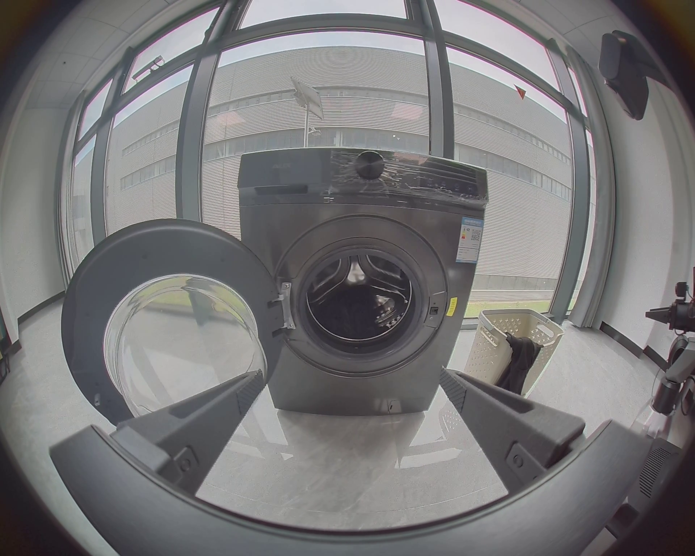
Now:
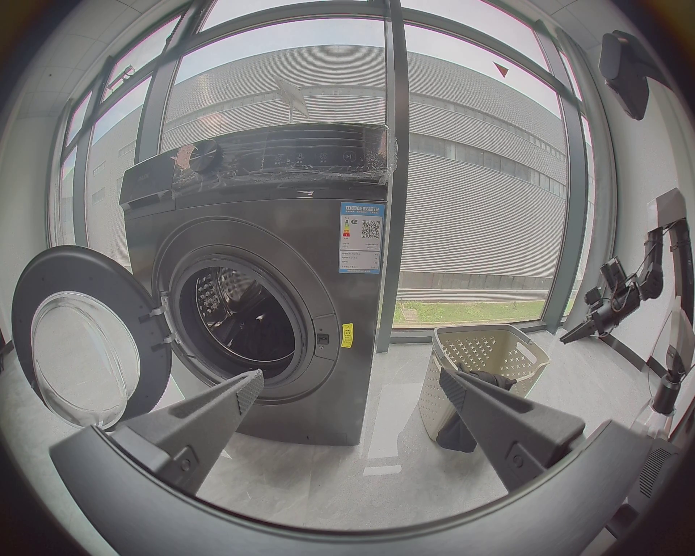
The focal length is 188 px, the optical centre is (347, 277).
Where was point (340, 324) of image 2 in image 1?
[448, 299]
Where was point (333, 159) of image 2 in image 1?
[462, 189]
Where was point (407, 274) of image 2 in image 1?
hidden
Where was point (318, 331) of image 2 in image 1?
[432, 305]
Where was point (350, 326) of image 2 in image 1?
[455, 299]
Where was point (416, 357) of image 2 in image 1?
hidden
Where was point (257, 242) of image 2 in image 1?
[404, 238]
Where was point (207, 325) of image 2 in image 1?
[311, 310]
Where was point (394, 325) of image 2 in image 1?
hidden
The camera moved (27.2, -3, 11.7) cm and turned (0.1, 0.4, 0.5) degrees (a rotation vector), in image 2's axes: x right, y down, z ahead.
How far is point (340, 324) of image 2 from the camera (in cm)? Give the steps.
Match in image 1: (448, 299)
Lens distortion: too large to triangulate
Estimated depth ≈ 33.1 cm
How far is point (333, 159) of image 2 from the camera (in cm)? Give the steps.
Match in image 1: (462, 189)
Lens distortion: too large to triangulate
Estimated depth ≈ 24.0 cm
